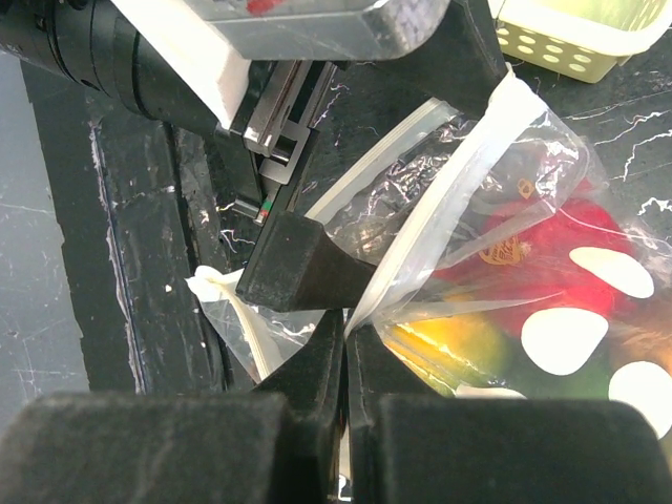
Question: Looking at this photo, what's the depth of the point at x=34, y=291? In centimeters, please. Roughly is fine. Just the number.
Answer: 40

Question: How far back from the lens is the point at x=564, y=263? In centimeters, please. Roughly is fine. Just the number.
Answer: 16

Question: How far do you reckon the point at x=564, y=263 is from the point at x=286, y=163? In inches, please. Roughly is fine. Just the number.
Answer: 4

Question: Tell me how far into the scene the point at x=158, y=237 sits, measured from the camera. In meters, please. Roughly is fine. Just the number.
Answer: 0.36

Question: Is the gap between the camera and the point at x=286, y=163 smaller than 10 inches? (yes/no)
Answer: Yes.

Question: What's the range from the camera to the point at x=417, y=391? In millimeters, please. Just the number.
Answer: 81

